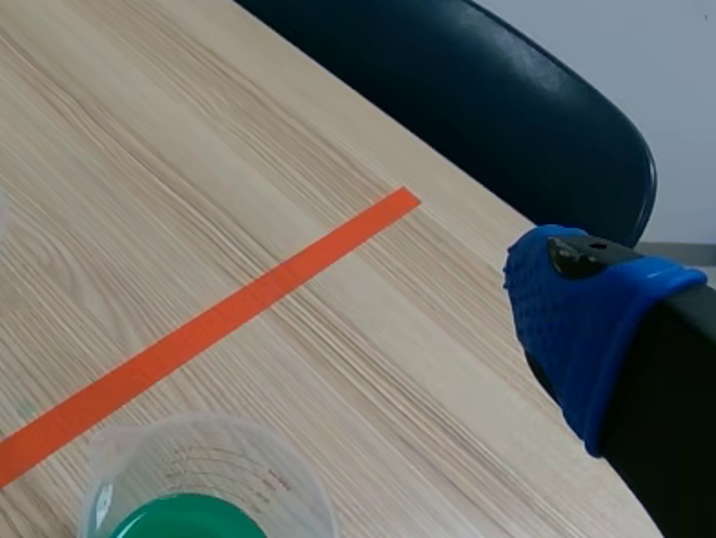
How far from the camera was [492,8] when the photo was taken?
107.8 cm

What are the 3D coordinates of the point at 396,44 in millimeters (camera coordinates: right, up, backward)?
(33, 197, -624)

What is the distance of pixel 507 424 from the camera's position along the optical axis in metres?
0.431

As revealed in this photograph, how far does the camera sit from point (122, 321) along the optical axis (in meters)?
0.390

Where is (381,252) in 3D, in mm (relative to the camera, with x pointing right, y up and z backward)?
(15, 12, -491)

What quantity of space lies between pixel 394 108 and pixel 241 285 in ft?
0.871

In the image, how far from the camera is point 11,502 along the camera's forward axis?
310 millimetres

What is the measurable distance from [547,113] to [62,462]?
44.5cm

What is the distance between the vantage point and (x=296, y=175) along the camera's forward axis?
0.514 m

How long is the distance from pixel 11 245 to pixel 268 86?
0.851 ft

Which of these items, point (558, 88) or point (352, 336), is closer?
point (352, 336)

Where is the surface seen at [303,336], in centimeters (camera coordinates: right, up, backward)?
(-3.3, -3.9, -42.4)

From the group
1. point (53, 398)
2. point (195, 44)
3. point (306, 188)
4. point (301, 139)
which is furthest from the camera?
point (195, 44)

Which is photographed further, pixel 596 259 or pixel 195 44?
pixel 195 44

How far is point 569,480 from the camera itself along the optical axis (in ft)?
1.373

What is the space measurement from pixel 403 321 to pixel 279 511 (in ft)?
0.609

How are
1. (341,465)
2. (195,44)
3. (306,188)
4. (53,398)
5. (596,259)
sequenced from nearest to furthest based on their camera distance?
1. (596,259)
2. (53,398)
3. (341,465)
4. (306,188)
5. (195,44)

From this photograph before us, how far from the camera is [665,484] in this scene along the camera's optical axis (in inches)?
3.51

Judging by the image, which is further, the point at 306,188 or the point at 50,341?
the point at 306,188

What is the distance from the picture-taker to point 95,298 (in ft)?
1.293

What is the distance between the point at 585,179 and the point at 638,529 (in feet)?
0.875

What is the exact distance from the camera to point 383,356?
434 millimetres

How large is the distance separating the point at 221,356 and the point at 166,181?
141 mm
